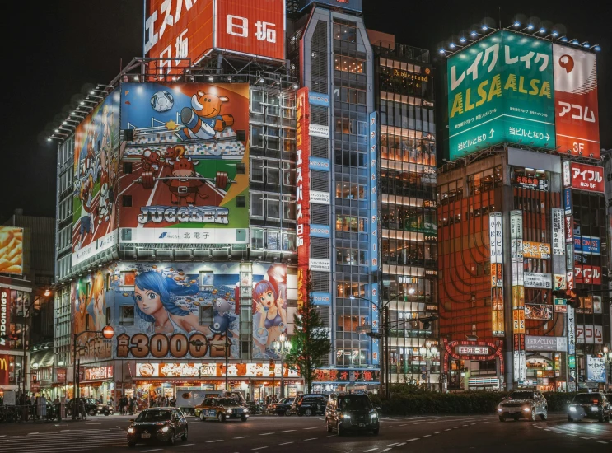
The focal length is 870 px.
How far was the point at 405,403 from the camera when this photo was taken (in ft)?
213

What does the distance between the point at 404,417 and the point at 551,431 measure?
2003 cm

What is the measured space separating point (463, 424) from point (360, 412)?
11.3 meters

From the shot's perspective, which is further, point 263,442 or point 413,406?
point 413,406

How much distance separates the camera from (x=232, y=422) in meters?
58.1

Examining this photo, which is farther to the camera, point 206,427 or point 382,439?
point 206,427

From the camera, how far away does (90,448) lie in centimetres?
3531

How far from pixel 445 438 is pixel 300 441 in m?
6.32

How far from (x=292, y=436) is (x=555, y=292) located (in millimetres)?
16176

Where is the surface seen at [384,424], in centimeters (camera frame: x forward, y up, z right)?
(5184, -1181, 466)

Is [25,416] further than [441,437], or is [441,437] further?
[25,416]

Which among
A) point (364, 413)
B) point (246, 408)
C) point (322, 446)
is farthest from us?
point (246, 408)

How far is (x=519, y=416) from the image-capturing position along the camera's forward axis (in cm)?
5409

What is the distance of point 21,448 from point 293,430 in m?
15.6

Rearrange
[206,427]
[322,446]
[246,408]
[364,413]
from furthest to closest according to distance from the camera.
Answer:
[246,408], [206,427], [364,413], [322,446]

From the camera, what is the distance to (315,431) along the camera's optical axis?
4566 centimetres

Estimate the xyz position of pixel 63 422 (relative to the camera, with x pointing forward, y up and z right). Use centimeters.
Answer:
(6284, -1419, -1750)

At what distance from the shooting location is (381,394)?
6588 cm

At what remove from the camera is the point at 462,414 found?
226 feet

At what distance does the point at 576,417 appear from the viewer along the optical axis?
2128 inches

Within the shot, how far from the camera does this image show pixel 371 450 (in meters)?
31.9

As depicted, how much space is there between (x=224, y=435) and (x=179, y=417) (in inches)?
165

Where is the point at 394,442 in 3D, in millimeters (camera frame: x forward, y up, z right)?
(35500, -8824, 3631)
